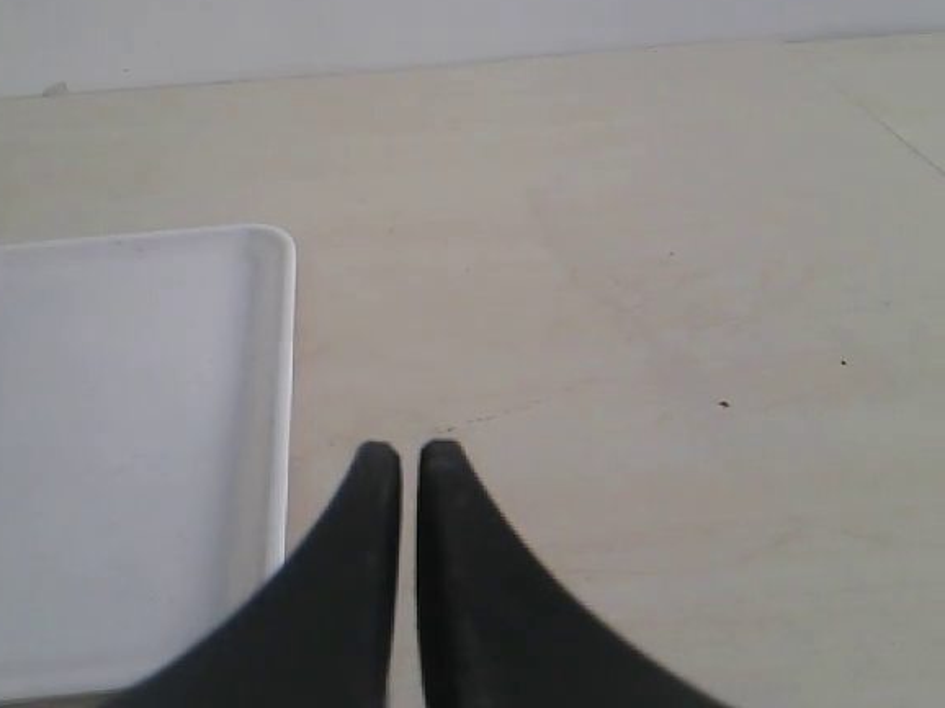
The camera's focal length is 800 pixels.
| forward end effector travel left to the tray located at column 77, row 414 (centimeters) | 21.5 |
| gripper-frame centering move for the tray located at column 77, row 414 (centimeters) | 14.8 to the left, 10.8 down |
